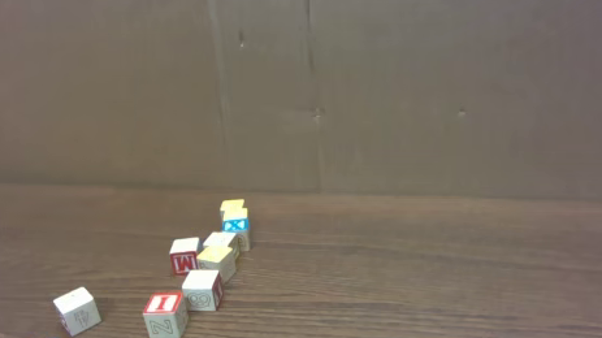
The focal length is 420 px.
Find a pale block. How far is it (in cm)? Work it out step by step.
Location: (165, 310)
Edge pixels: (143, 315), (187, 315)
Apparent span = 187 − 143 = 44 px
True span ≈ 4.0 cm
Depth = focal length × true span ÷ apparent span = 420 × 4.0 ÷ 44 = 38.2 cm
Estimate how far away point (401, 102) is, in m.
0.562
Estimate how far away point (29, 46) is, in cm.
73.1
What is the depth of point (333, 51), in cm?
56.3
